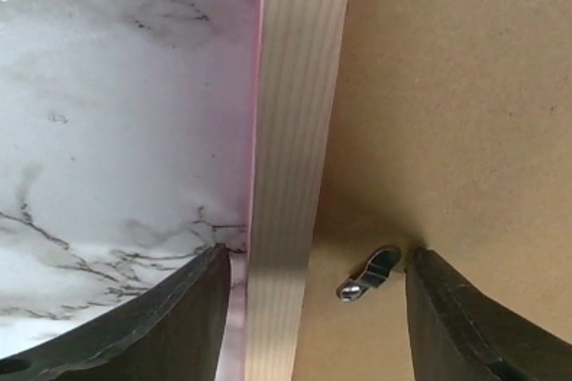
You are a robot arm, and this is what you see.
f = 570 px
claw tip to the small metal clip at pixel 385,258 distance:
0.018 metres
